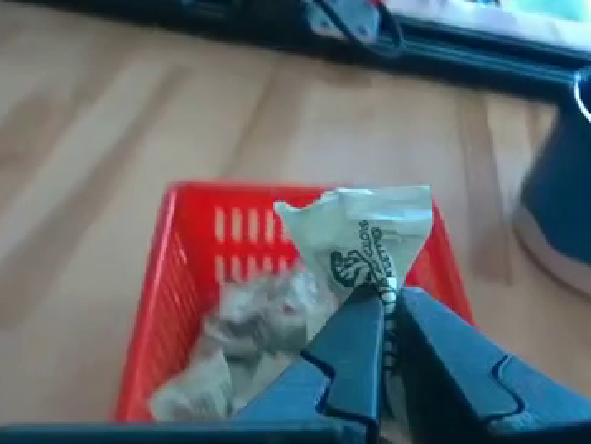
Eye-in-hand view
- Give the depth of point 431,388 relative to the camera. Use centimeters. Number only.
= 7.9
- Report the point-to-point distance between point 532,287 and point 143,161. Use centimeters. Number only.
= 22.7
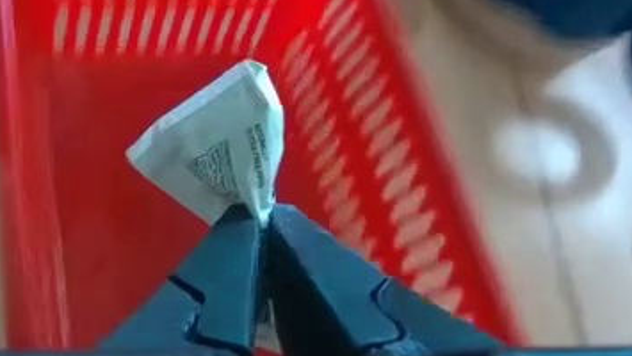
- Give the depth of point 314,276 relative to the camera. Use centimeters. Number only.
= 8.1
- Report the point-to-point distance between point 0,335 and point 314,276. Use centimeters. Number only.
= 10.8
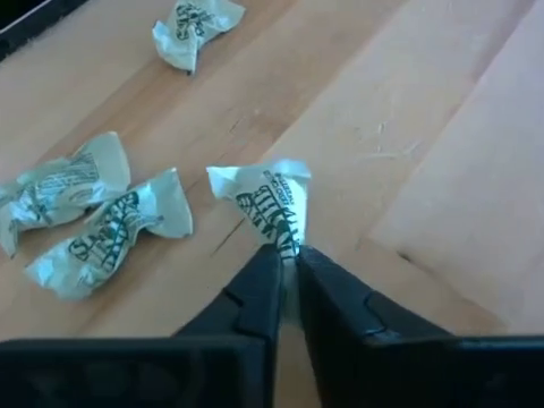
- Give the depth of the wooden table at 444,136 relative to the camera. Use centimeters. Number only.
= 13.1
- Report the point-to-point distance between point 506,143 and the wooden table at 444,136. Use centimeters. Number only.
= 2.0
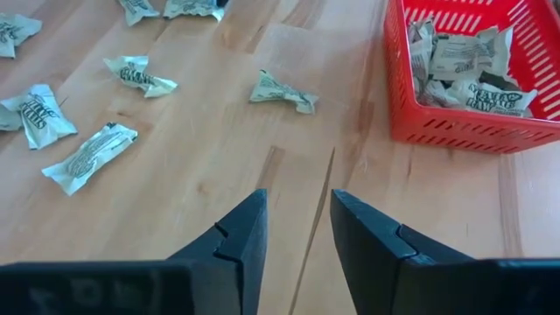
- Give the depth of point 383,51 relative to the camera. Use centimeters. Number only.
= 25.7
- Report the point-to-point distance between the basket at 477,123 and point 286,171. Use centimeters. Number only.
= 12.0
